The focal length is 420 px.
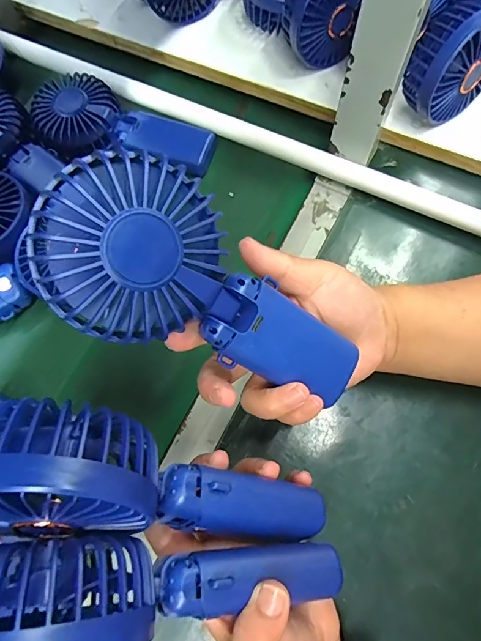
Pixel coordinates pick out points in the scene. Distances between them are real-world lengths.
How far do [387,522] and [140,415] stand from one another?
20.3 centimetres

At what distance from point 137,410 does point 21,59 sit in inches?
16.11

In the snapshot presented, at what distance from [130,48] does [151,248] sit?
390 mm

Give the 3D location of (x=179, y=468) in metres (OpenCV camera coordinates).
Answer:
(-0.030, 0.074, 0.211)

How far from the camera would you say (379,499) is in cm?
31.3

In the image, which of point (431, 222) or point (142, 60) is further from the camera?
point (142, 60)

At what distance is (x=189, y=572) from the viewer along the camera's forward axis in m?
0.19

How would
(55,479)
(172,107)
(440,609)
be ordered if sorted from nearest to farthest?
(55,479) < (440,609) < (172,107)

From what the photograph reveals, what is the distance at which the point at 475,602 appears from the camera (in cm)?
29.0

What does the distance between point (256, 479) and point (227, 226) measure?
25.4cm

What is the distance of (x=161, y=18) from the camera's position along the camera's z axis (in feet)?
1.43

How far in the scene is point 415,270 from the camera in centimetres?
37.3

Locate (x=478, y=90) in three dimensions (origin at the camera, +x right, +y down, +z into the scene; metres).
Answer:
(0.214, -0.208, 0.381)

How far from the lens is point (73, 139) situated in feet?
1.32

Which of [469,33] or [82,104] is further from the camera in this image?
[82,104]

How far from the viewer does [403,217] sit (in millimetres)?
389

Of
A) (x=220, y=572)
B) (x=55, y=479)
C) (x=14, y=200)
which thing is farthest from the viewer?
(x=14, y=200)

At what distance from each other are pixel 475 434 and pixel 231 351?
0.746 feet

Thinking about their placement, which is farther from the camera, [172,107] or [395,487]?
[172,107]

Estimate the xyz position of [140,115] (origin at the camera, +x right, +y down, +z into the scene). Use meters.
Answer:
(-0.098, -0.201, 0.413)

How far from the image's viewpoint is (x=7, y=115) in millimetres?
405

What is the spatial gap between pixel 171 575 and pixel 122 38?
1.645 feet

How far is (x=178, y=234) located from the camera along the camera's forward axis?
0.18 metres
